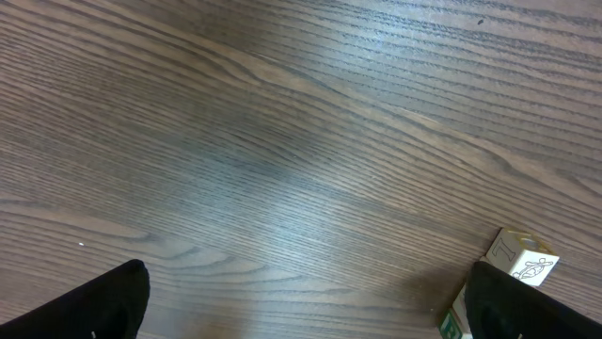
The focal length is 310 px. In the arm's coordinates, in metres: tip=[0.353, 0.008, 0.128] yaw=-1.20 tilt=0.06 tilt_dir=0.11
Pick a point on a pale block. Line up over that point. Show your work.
Pale block: pixel (519, 254)
Where the gripper would land: (298, 143)
Offset right in the image ≈ 0.167 m
Offset up in the image ≈ -0.078 m
Image right, in the arm's axes = (cos(yaw), sin(yaw)) = (cos(-1.20), sin(-1.20)) = (0.362, -0.932)
Image up, in the arm's axes = (-sin(yaw), cos(yaw)) = (0.932, 0.362)
Move = offset right × image right + offset up × image up = 0.167 × (0.362, -0.932) + (-0.078) × (0.932, 0.362) = (-0.012, -0.184) m
Goal = tip + move = (0.353, 0.008) + (-0.012, -0.184) = (0.341, -0.176) m
Length of the move = √((-0.012)² + (-0.184)²) = 0.184 m
Lined up already (within 0.02 m)? 0.184 ≥ 0.02, so no
